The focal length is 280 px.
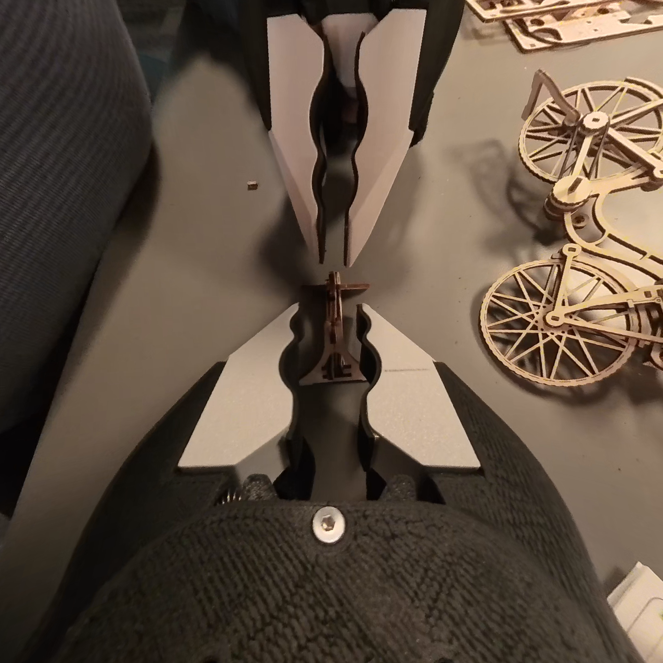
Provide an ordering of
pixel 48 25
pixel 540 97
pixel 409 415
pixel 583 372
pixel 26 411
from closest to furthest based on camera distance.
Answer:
pixel 409 415 → pixel 48 25 → pixel 583 372 → pixel 26 411 → pixel 540 97

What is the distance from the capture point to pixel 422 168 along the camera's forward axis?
192 millimetres

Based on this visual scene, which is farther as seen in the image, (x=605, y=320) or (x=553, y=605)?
(x=605, y=320)

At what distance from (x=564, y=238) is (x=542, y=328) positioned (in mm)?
70

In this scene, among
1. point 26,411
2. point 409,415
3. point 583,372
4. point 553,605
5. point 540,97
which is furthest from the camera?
point 540,97

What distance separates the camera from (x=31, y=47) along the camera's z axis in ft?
0.34

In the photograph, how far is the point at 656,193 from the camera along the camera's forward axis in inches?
6.89

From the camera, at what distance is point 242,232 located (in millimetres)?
182

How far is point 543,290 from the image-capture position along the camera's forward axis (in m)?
0.14

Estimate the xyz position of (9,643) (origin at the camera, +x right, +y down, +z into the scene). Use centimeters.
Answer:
(-13.5, 13.1, 11.7)

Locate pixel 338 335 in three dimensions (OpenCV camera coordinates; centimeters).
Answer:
(0.4, 0.2, 14.7)

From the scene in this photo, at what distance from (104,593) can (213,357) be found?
11.7cm

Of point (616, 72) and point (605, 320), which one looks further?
point (616, 72)

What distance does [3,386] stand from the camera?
142 millimetres

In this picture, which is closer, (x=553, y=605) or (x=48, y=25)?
(x=553, y=605)

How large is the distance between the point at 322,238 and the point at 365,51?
0.248 feet

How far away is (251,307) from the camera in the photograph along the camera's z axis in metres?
0.16

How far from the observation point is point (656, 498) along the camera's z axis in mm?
123

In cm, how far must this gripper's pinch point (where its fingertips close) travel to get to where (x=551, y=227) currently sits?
14.7

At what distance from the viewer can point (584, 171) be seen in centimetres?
15.3

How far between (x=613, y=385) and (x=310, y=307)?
160 millimetres

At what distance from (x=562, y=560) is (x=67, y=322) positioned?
234 millimetres

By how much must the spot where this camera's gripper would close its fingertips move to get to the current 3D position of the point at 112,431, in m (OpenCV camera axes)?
(-0.113, 0.065, -0.009)

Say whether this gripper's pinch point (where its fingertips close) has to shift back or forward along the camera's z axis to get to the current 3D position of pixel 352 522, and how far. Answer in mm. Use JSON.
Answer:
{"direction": "back", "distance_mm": 103}

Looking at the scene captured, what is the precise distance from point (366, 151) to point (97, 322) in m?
0.18

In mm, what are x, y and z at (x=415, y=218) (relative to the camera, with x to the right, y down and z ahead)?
(54, -73, 179)

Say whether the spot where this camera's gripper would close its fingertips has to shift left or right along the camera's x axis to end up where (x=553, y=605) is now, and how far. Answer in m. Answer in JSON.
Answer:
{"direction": "right", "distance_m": 0.033}
